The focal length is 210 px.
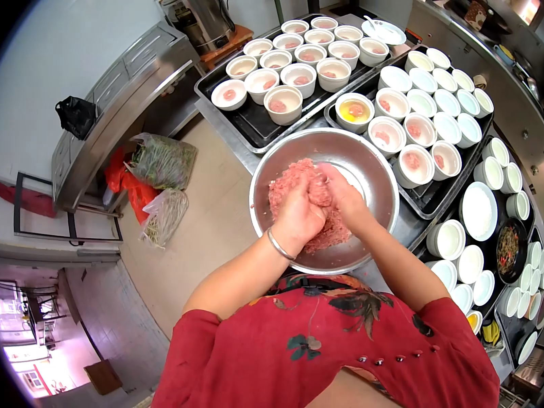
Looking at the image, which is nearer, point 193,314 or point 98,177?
point 193,314

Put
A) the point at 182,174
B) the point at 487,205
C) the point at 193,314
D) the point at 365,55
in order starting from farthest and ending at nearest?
the point at 182,174, the point at 365,55, the point at 487,205, the point at 193,314

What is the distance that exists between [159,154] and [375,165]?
133.0 cm

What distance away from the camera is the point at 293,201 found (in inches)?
12.16

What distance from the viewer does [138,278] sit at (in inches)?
59.09

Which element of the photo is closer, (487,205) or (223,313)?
(223,313)

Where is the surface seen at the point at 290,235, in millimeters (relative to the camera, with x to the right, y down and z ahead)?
(26, 45, 296)

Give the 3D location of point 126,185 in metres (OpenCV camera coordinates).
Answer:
(-0.998, -0.122, 1.177)

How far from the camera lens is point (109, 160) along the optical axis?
118.5 centimetres

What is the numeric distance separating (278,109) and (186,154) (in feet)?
3.614

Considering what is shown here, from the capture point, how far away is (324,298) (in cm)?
24.8

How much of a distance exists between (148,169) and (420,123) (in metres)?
1.481

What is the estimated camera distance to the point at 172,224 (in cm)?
136.7

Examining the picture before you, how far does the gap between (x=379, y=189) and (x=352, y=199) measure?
187 mm

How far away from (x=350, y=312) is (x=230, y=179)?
139.2 cm

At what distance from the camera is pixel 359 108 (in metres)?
0.471

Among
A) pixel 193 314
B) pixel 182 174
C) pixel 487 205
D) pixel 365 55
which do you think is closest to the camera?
pixel 193 314

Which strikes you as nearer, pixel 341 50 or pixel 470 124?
pixel 470 124

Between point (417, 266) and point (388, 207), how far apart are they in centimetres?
17.2

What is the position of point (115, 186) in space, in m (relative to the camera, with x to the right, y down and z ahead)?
(-1.292, -0.137, 1.364)

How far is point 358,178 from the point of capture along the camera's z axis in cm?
47.3

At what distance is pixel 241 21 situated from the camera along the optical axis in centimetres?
145.9

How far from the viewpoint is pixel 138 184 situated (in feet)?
4.174
